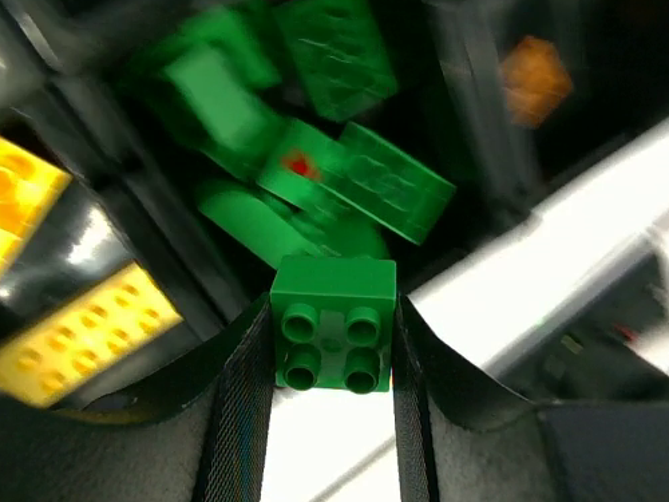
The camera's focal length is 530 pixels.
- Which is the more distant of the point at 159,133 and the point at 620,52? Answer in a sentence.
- Comparing the point at 620,52 and the point at 159,133, the more distant object is the point at 620,52.
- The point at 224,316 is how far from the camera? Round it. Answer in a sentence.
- The depth at the point at 224,316 is 17 centimeters.
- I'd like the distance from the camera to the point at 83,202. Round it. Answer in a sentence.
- By my estimate, the point at 83,202 is 21 centimeters from the camera.
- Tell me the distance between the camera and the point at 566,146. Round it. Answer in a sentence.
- The depth at the point at 566,146 is 28 centimeters.
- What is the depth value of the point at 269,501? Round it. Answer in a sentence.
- The point at 269,501 sits 33 centimeters from the camera.
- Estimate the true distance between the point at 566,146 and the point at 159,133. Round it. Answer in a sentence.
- The actual distance between the point at 566,146 and the point at 159,133 is close to 21 centimeters.
